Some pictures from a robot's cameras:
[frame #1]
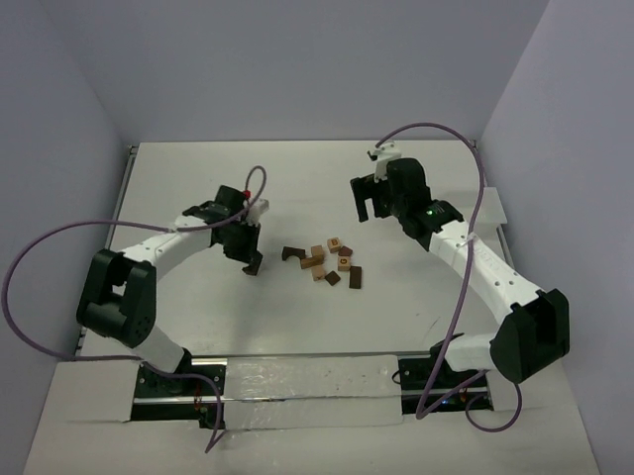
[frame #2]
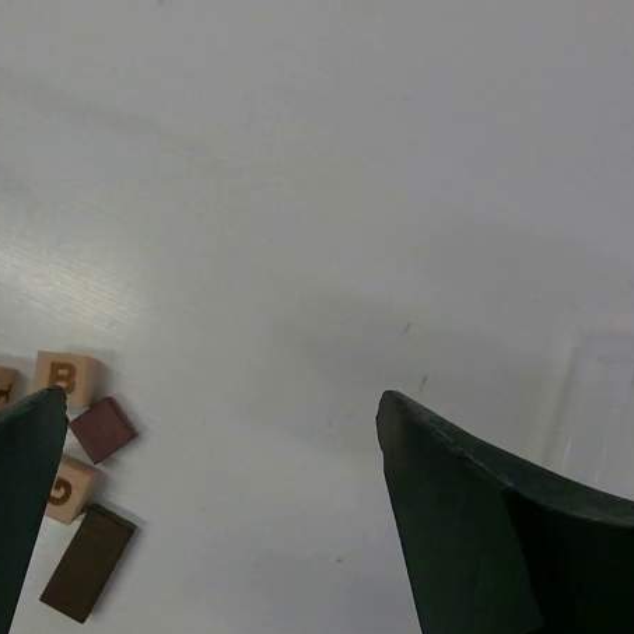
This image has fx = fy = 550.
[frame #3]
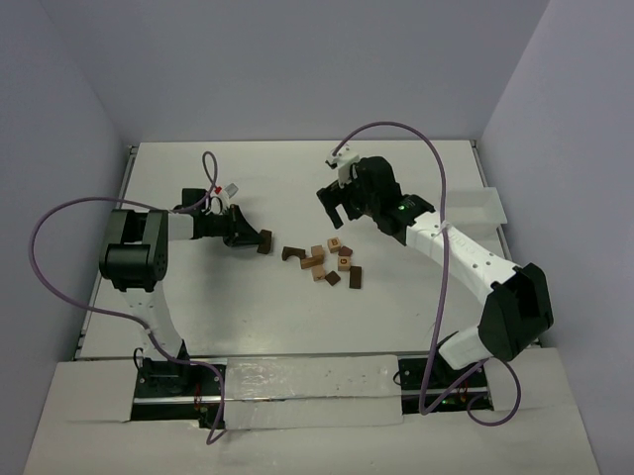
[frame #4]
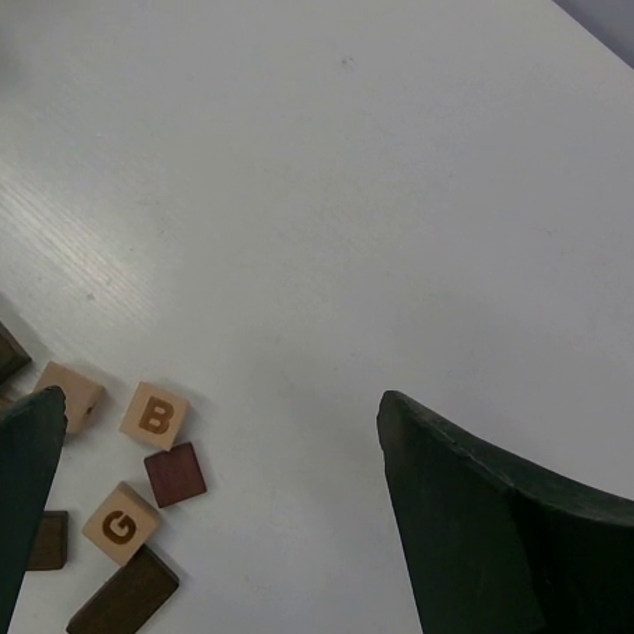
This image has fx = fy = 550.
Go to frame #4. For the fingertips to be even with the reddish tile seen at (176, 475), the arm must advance 58mm.
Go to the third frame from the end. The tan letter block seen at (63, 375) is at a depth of 313mm.
